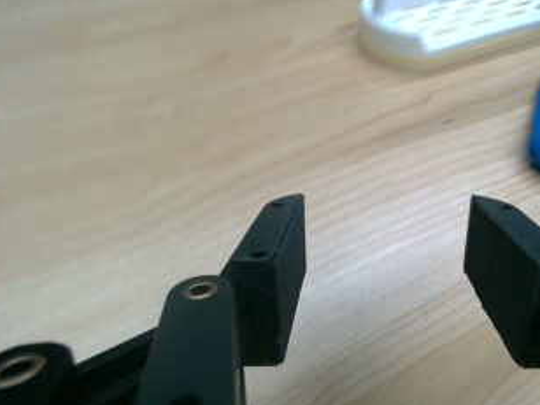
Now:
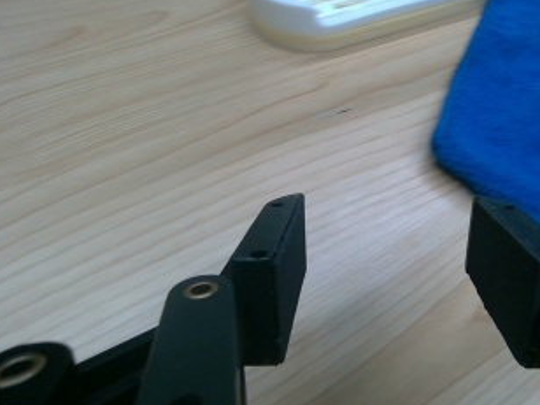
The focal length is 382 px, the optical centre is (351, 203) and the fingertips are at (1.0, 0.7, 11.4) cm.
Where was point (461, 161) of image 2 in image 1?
out of view
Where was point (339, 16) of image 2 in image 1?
[438, 42]
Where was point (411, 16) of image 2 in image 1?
[497, 41]
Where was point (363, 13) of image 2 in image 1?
[459, 39]
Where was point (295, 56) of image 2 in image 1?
[400, 76]
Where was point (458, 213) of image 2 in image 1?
out of view
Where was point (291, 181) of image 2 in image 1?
[413, 176]
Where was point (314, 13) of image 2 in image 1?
[416, 39]
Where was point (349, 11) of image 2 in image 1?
[447, 37]
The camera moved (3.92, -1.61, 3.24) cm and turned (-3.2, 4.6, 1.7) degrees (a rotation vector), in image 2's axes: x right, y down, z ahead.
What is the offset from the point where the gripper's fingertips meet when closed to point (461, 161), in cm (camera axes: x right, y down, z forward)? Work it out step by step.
In image 1: out of view, so can't triangulate
Estimated depth: about 17.1 cm
Right of the camera = (x - centre x) * depth / focal length = (461 - 351) * 17.1 / 382 = 4.9 cm
Down from the camera = (y - centre y) * depth / focal length = (161 - 203) * 17.1 / 382 = -1.9 cm
Offset = (right, down, depth) - fingertips = (4.9, -1.9, 17.1) - (1.0, 0.7, 11.4) = (3.9, -2.6, 5.7) cm
If I closed now, would that point be between the fingertips? no
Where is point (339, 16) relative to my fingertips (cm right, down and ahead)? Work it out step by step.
In image 1: (438, 42)
Lens distortion: small
Without the rotation = (438, 42) rotated by (3.2, -4.6, -1.7) degrees = (403, 17)
Parallax in x = 403 - 339 = 64 px
Pixels from centre = 403 - 351 = 52 px
Depth = (focal length * move right - pixels from centre * move ahead) / parallax = (382 * 3.92 - 52 * 3.24) / 64 = (1497.44 - 168.48) / 64 = 1328.96 / 64 = 20.8 cm
Right of the camera = (x - centre x) * depth / focal length = (339 - 351) * 20.8 / 382 = -0.7 cm
Down from the camera = (y - centre y) * depth / focal length = (16 - 203) * 20.8 / 382 = -10.2 cm
Offset = (right, down, depth) - fingertips = (-0.7, -10.2, 20.8) - (1.0, 0.7, 11.4) = (-1.7, -10.9, 9.4) cm
If I closed now, would that point be between the fingertips? no
